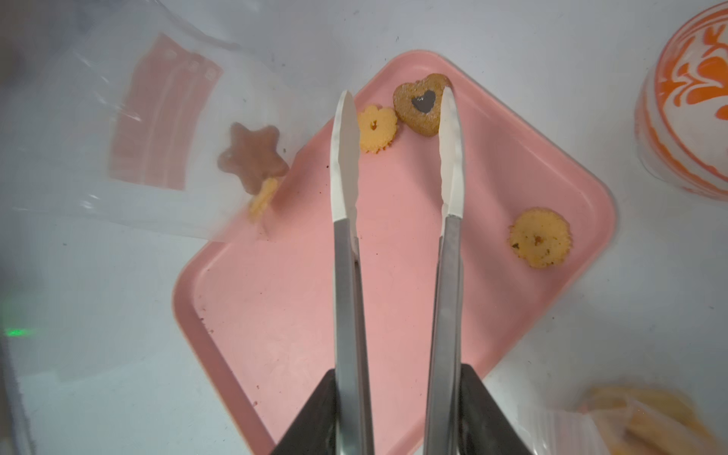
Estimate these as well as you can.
Q: Figure out the three-component gripper-frame offset to the brown heart. Round it.
A: Right by 3 centimeters, up by 8 centimeters, forward by 19 centimeters
Q: My fingers vs the yellow cookie: how far apart, left to right? Round it.
A: Left by 10 centimeters
Q: Distance from the jaw tips to the pink tray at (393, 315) along the approach axis? Round it.
A: 9 centimeters
Q: As seen by the hand camera, should the hand move up or down to line up on the yellow cookie?
A: Up
